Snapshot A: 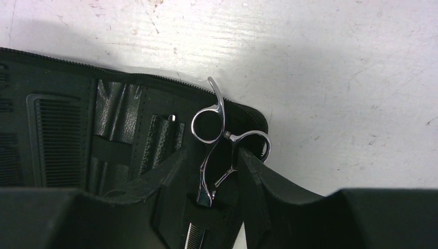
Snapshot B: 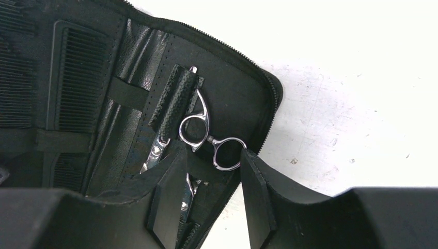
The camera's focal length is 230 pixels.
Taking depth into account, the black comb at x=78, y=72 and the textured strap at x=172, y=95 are 6.9 centimeters apart.
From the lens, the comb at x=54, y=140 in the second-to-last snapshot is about 15.9 centimeters away.
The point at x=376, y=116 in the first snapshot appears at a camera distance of 14.9 centimeters.
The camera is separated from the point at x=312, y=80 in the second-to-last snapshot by 14.8 centimeters.
